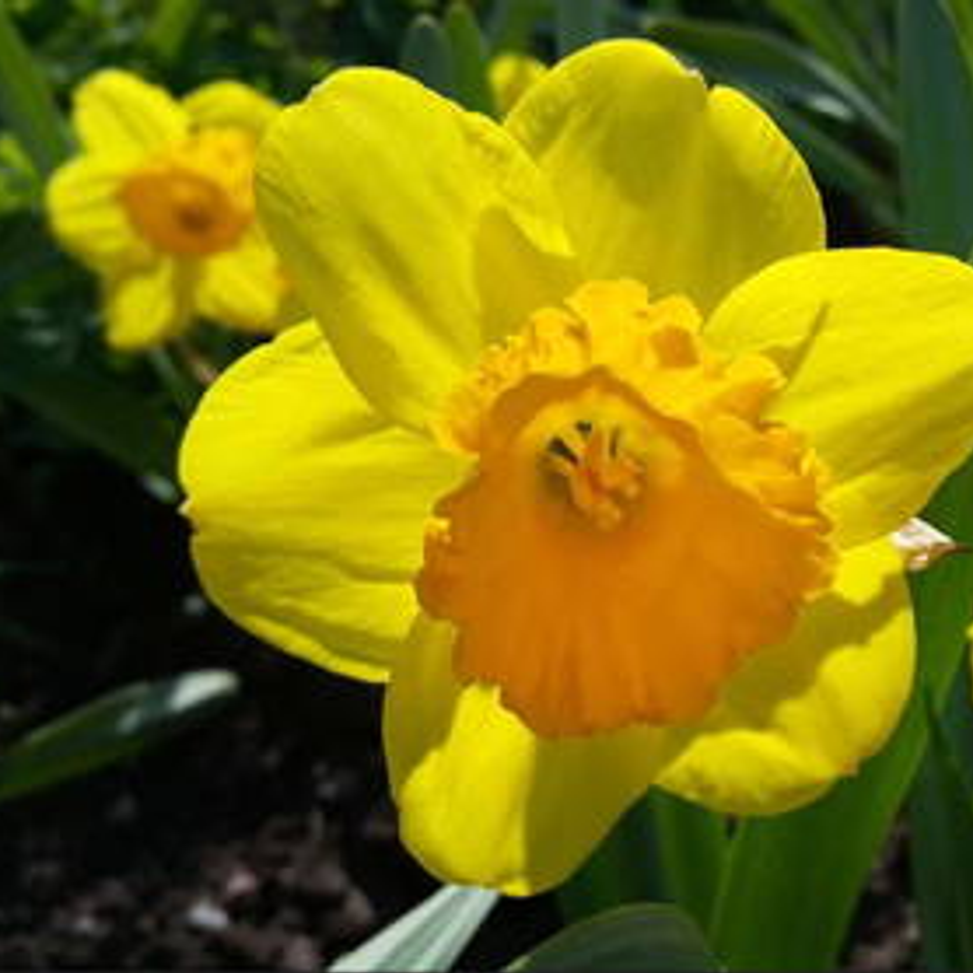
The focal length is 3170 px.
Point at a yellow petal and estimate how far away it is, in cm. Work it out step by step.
Pixel: (407, 232)
Edges: (323, 82), (474, 358)
Size in the image = sqrt((474 - 323)**2 + (358 - 82)**2) = 315 px
Actual size ~ 3.3 cm
Depth = focal length * actual size / size in the image = 3170 * 3.3 / 315 = 33.2 cm
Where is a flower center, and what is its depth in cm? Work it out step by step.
Pixel: (621, 516)
Edges: (589, 733), (645, 292)
Size in the image = sqrt((645 - 589)**2 + (733 - 292)**2) = 445 px
Actual size ~ 4.6 cm
Depth = focal length * actual size / size in the image = 3170 * 4.6 / 445 = 32.8 cm
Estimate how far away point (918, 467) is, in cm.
33.3
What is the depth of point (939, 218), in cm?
42.3
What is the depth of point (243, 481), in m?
0.337
